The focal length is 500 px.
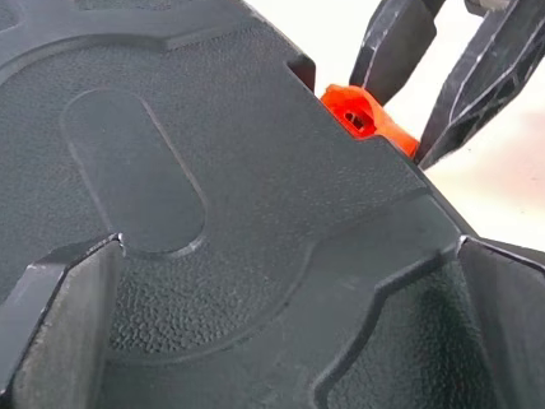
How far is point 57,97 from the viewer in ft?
0.440

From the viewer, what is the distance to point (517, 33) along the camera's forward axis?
140 millimetres

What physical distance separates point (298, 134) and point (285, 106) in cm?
1.0

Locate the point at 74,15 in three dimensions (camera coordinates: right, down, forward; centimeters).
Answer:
(-6.1, -5.8, 15.3)

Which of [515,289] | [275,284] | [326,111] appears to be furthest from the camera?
[326,111]

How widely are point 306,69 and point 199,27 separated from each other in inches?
1.40

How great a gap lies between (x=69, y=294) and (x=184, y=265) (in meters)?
0.037

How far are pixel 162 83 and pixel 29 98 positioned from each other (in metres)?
0.036

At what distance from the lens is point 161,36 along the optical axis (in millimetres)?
150

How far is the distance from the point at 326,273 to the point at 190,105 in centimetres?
6.1

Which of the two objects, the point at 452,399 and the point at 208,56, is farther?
the point at 208,56

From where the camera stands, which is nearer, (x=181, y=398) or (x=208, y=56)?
(x=181, y=398)

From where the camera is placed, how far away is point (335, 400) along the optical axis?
94mm

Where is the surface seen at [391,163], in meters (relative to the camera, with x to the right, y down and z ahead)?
(0.030, -0.010, 0.128)

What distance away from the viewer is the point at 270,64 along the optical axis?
0.145 m

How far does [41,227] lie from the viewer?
109 millimetres

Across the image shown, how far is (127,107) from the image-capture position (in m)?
0.135

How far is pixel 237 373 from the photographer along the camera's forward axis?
0.095m

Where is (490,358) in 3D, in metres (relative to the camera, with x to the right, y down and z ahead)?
(0.039, 0.028, 0.090)

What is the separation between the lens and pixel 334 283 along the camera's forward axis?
10.8 cm

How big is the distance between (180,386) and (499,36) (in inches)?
4.89

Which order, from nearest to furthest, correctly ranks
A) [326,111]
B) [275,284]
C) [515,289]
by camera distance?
[515,289], [275,284], [326,111]

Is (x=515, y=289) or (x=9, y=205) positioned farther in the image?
(x=9, y=205)
